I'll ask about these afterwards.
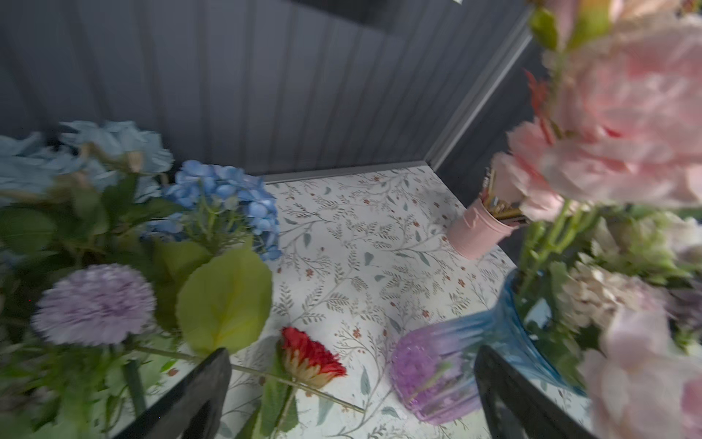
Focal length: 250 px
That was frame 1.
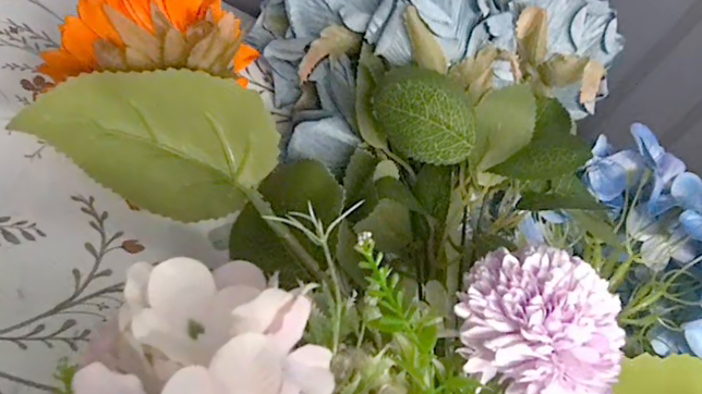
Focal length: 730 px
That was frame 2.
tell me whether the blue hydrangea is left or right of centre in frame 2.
Right
